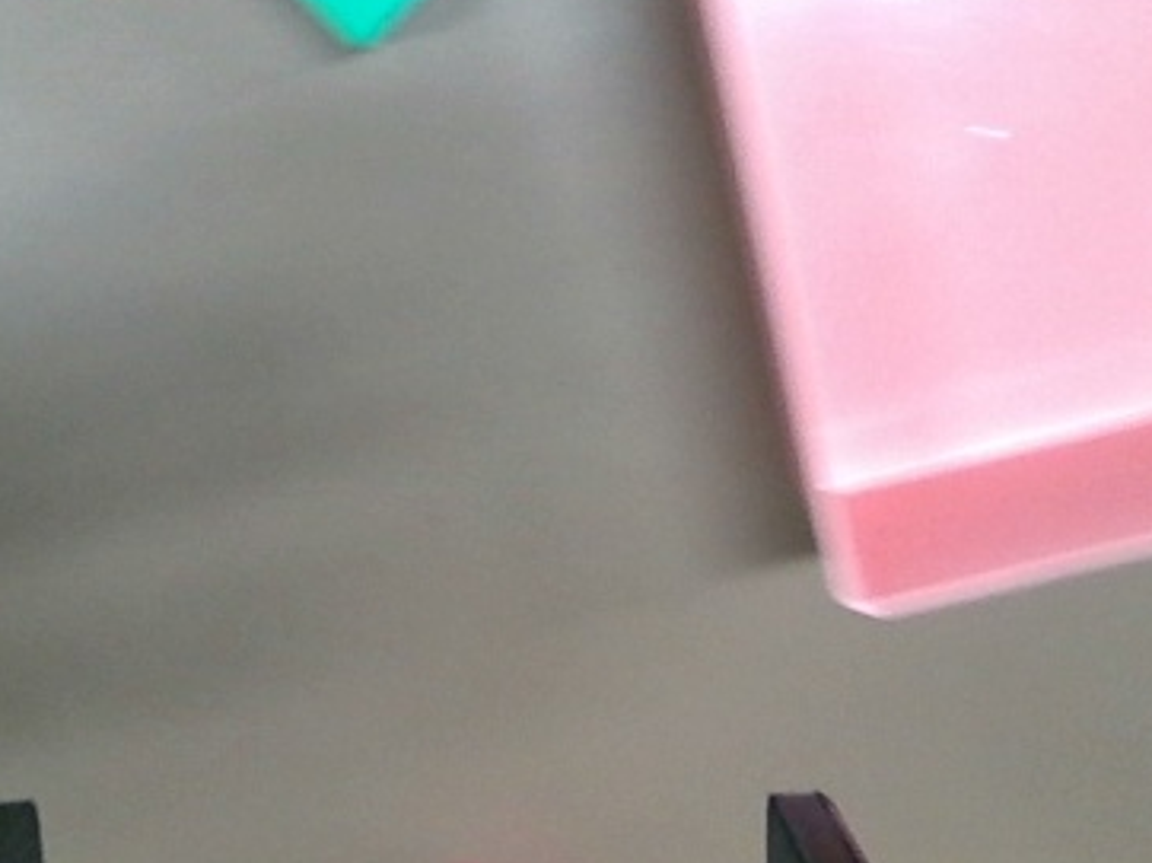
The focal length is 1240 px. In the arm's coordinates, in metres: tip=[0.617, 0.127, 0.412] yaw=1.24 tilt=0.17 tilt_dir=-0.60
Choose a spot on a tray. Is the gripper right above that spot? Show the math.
Tray: at (1054, 520)
Spot straight below the gripper: (494, 247)
Offset right in the picture ≈ 0.239 m
Offset up in the picture ≈ -0.107 m
Picture right, in the arm's axes = (cos(yaw), sin(yaw)) = (cos(1.24), sin(1.24)) = (0.325, 0.946)
Picture up, in the arm's axes = (-sin(yaw), cos(yaw)) = (-0.946, 0.325)
Move = offset right · picture right + offset up · picture up = 0.239 · (0.325, 0.946) + (-0.107) · (-0.946, 0.325) = (0.179, 0.191) m
Target = tip + move = (0.617, 0.127) + (0.179, 0.191) = (0.796, 0.318) m
Length of the move = √(0.179² + 0.191²) = 0.262 m
Lined up (within 0.02 m)? 0.262 ≥ 0.02, so no
